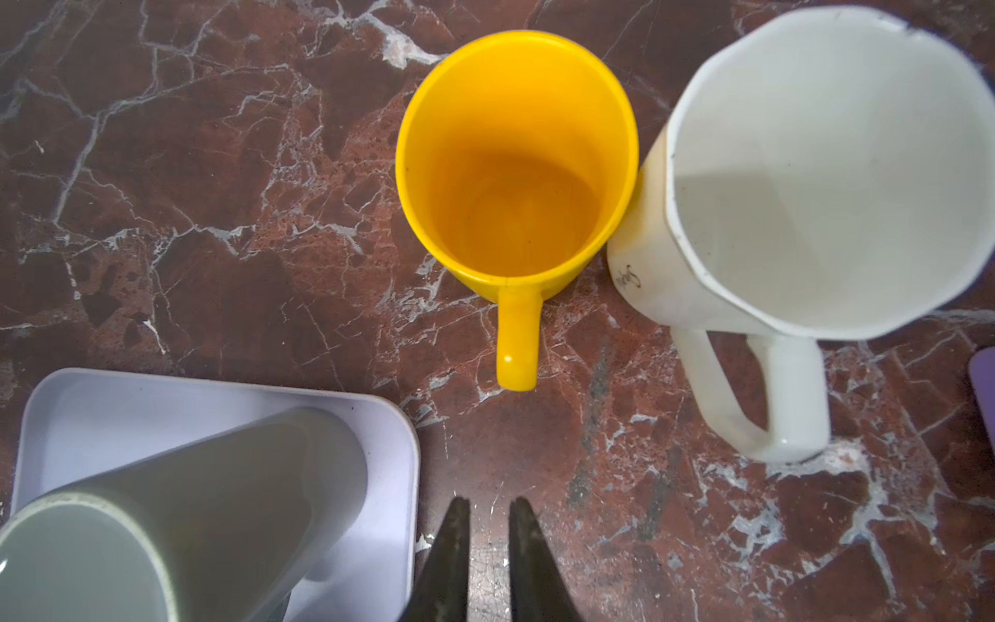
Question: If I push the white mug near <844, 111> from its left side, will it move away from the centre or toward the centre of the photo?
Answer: Away from the centre

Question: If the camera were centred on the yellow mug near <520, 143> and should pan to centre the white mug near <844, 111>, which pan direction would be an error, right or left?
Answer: Left

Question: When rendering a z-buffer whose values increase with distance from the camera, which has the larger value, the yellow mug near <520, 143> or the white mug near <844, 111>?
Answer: The yellow mug

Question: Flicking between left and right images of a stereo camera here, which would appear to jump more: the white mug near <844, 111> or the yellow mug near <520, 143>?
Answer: The white mug

